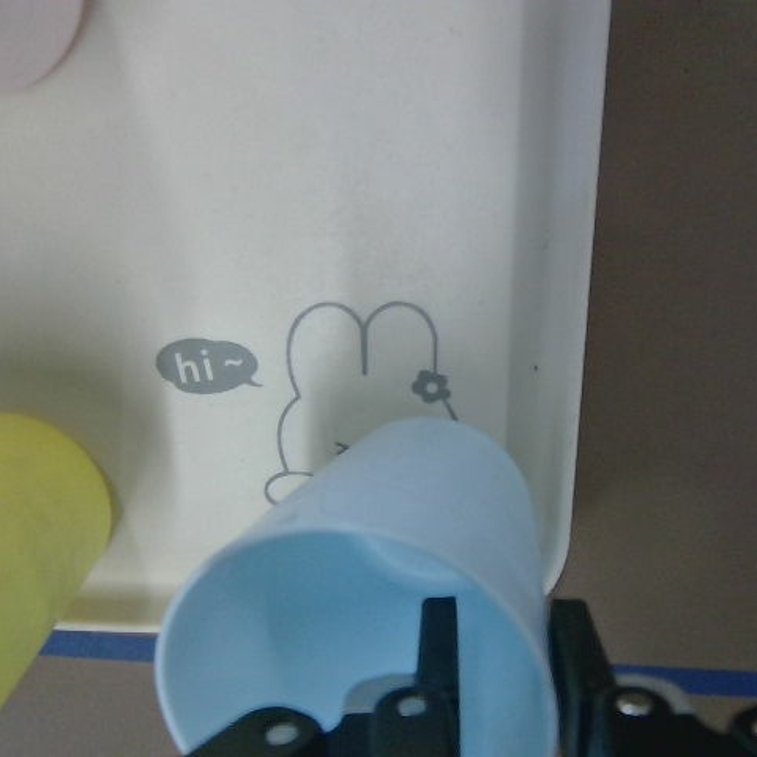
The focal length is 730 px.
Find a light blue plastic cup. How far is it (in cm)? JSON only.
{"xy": [303, 611], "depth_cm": 19.5}
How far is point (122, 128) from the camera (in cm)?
18.8
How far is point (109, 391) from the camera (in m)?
0.210
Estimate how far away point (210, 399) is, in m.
0.210
